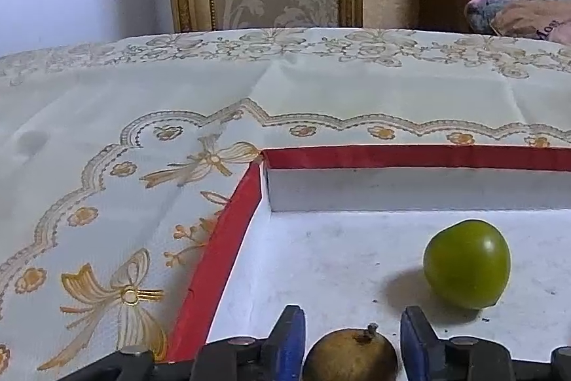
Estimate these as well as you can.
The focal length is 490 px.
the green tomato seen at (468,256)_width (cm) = 3
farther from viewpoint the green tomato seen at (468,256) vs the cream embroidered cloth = cream embroidered cloth
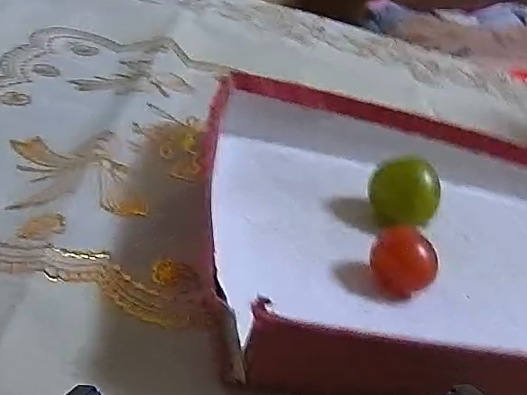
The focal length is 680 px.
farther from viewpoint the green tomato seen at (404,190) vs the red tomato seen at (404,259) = green tomato
